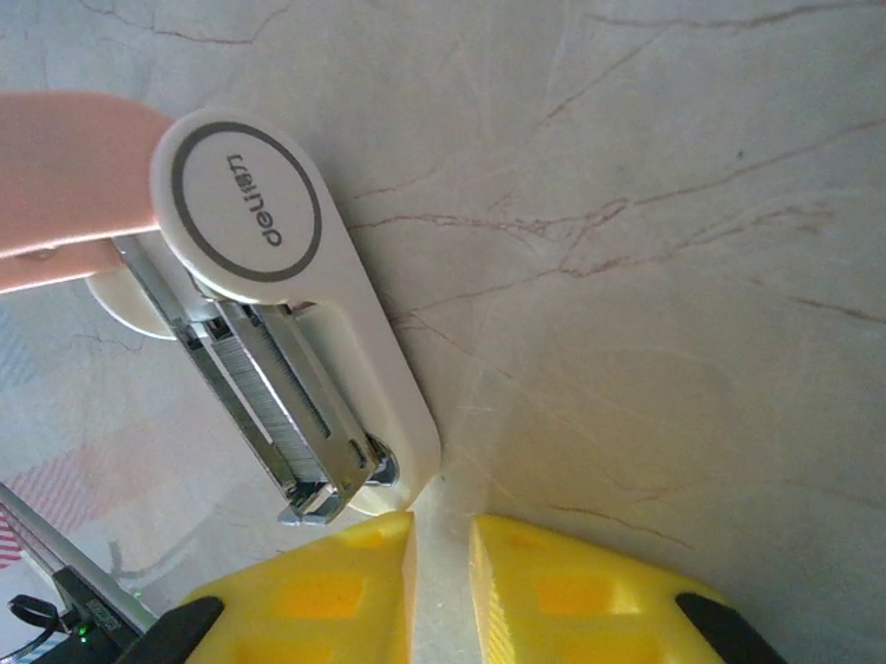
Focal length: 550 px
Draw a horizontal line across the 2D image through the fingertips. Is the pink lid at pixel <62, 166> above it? Yes.
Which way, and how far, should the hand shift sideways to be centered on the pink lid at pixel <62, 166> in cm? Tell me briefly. Maybe 4.3cm left.
